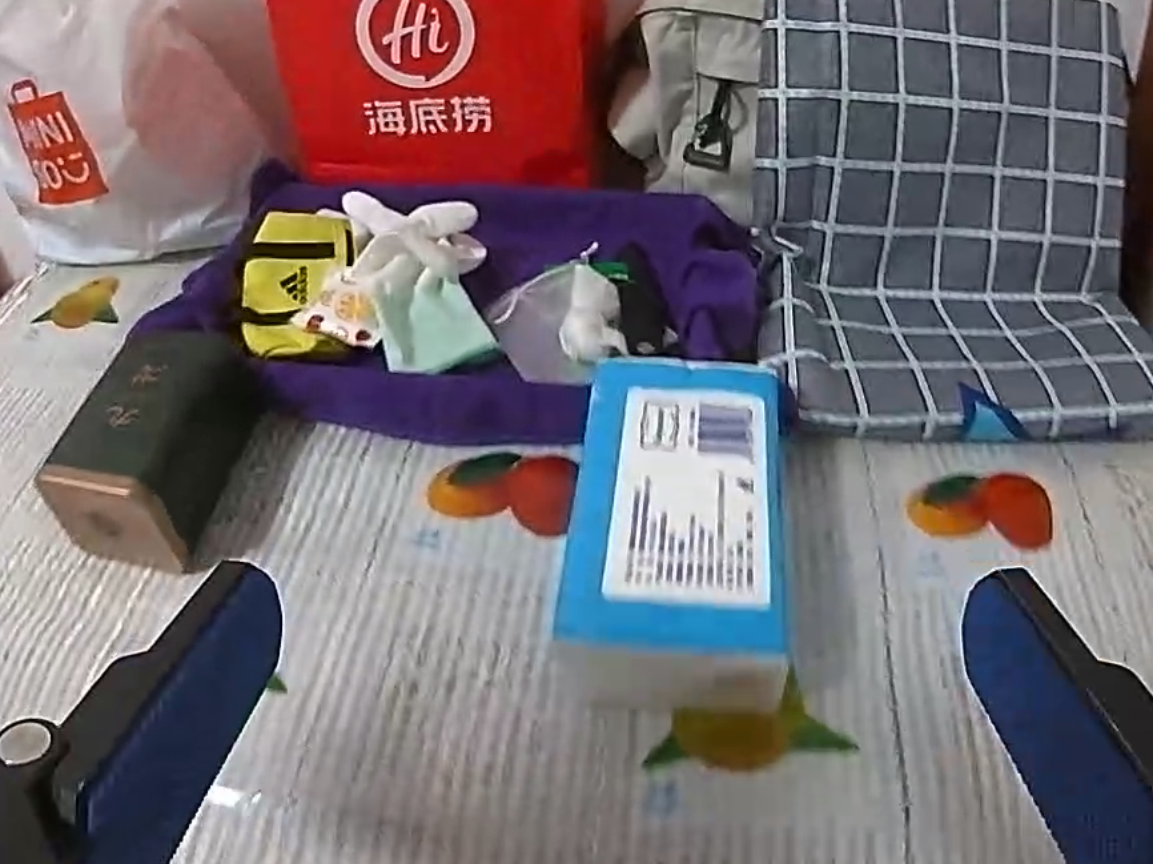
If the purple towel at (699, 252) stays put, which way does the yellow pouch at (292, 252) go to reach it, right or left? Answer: right
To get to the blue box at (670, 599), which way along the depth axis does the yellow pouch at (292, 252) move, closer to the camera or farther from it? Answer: closer
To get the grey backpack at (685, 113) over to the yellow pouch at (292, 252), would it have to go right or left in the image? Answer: left
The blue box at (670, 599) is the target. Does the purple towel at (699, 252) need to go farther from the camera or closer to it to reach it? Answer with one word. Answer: closer
